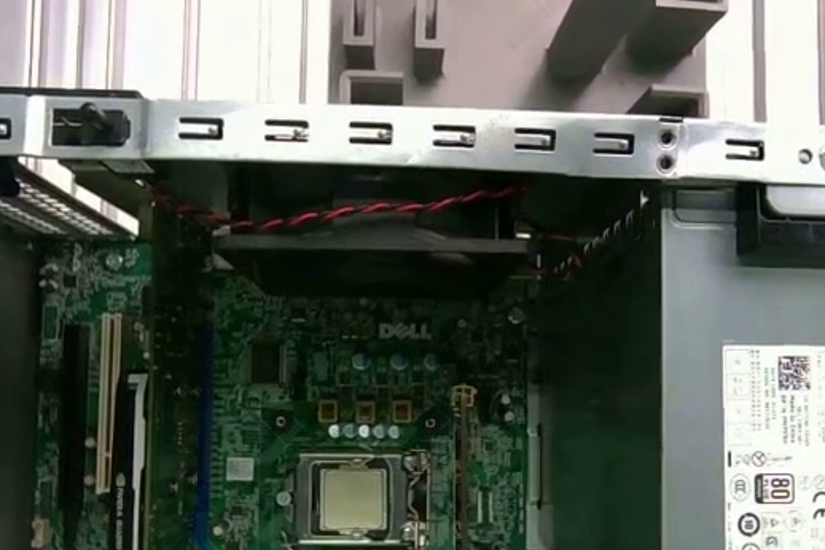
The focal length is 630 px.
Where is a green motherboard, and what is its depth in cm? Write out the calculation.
Pixel: (261, 461)
Opposite edges: (37, 475), (524, 503)
Size in the image = sqrt((524 - 37)^2 + (503 - 475)^2) = 488 px
Actual size ≈ 24.2 cm
Depth = focal length * actual size / size in the image = 630 * 24.2 / 488 = 31.2 cm
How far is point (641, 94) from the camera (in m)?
0.34
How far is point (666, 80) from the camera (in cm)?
34.6
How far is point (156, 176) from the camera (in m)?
0.18
